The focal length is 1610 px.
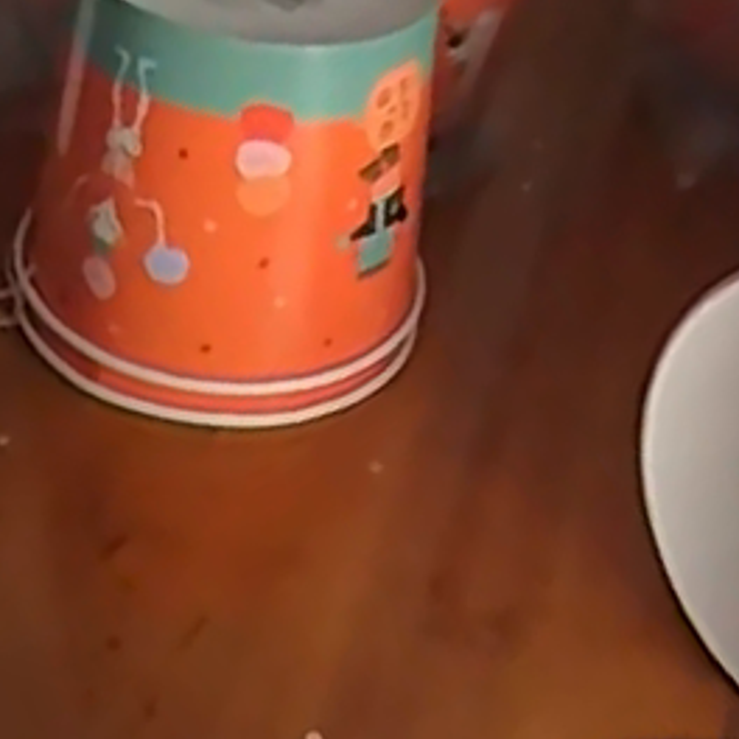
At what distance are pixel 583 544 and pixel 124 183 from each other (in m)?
0.210

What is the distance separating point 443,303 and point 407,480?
10.4 cm

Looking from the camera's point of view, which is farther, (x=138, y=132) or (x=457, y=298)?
(x=457, y=298)

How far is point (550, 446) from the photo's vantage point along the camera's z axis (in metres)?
0.630

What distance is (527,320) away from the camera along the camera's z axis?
2.253ft

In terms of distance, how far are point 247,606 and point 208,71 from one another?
179 millimetres

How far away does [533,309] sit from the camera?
693 mm

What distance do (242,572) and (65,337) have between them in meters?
0.122

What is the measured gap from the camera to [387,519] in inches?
22.99

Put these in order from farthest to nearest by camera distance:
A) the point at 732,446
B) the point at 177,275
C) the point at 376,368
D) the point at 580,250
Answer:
the point at 580,250, the point at 376,368, the point at 177,275, the point at 732,446

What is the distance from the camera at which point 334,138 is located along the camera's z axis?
0.549 m

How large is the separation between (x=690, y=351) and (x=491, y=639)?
0.402 ft

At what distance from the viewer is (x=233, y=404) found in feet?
1.971

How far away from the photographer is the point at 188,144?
0.541 meters

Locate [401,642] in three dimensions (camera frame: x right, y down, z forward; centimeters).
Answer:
(1.0, 9.1, 54.5)

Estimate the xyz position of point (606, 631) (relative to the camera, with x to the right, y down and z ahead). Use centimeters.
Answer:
(8.0, 8.9, 56.3)

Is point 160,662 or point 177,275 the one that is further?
point 177,275

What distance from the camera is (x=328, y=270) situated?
0.582m

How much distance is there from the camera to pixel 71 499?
556 mm

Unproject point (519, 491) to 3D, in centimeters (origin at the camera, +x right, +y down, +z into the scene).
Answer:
(5.5, 4.5, 60.8)

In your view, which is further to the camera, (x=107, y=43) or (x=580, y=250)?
(x=580, y=250)

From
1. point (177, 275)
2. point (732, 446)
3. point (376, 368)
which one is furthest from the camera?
point (376, 368)

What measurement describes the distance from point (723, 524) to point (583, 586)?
0.076m
